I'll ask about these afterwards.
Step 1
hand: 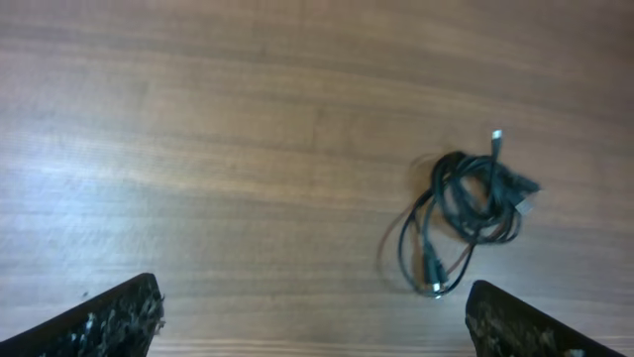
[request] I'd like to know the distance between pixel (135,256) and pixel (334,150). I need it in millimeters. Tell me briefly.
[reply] Around 200 mm.
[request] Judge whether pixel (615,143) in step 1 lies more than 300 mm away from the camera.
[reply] yes
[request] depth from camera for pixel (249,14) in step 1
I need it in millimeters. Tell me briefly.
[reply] Close to 344 mm.
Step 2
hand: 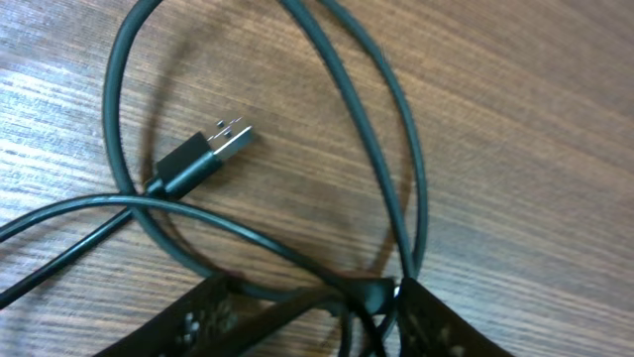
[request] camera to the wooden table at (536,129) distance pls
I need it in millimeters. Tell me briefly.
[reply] Around 151 mm.
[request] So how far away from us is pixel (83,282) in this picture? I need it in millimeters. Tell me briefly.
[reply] Depth: 94 mm.
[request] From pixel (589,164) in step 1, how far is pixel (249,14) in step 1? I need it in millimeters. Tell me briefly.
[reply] Around 456 mm.
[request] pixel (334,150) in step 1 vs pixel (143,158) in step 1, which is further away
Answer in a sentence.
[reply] Pixel (334,150) in step 1 sits farther back.
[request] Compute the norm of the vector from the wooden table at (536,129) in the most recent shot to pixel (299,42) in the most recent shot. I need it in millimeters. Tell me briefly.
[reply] About 118 mm, straight-line.
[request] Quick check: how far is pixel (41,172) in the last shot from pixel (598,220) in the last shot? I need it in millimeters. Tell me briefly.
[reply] ~230 mm
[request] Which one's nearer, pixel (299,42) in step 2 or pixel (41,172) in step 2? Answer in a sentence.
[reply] That's pixel (41,172) in step 2.
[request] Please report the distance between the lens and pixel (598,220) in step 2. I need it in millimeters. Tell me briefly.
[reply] Maybe 156 mm.
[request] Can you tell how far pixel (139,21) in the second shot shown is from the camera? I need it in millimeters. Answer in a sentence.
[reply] The camera is 98 mm from pixel (139,21) in the second shot shown.
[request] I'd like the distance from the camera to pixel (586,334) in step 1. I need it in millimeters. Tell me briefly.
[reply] Around 343 mm.
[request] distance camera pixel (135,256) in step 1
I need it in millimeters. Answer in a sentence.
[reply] That's 259 mm.
